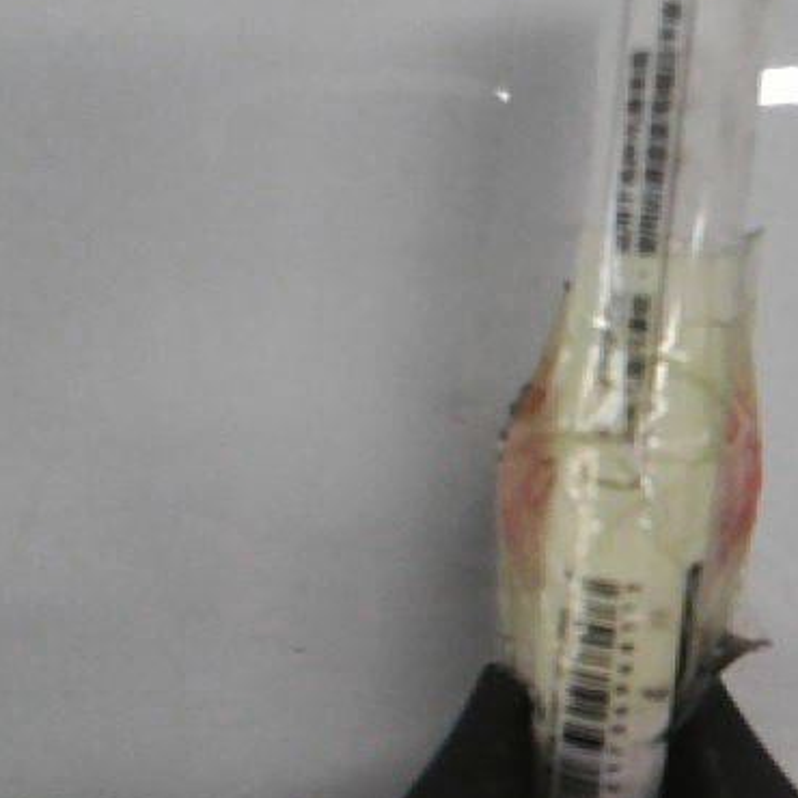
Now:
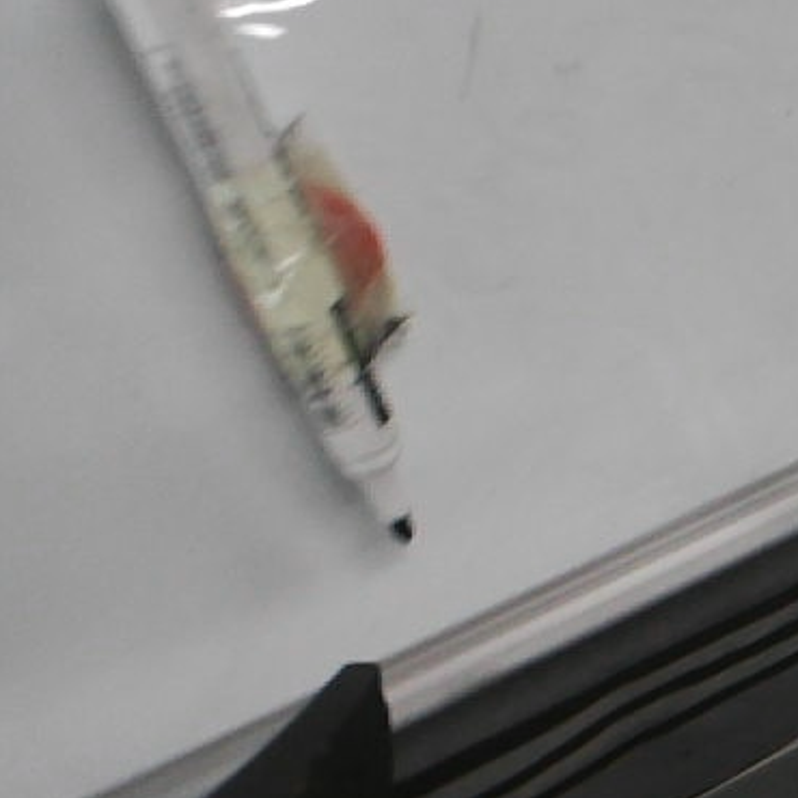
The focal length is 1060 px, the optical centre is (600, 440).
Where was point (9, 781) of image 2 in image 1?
out of view
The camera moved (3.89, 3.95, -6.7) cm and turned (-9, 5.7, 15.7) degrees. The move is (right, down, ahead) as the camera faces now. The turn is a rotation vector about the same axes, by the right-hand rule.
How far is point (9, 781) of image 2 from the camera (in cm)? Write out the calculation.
In image 1: out of view, so can't triangulate
Depth ≈ 23.8 cm
